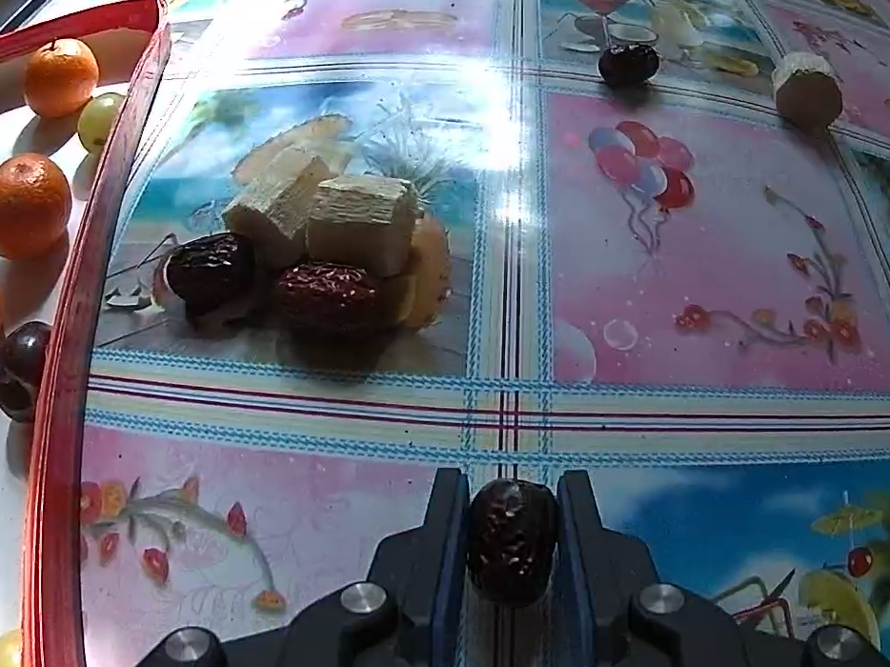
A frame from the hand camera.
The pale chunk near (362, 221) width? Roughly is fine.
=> about 3cm
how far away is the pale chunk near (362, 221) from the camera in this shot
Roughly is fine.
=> about 15cm
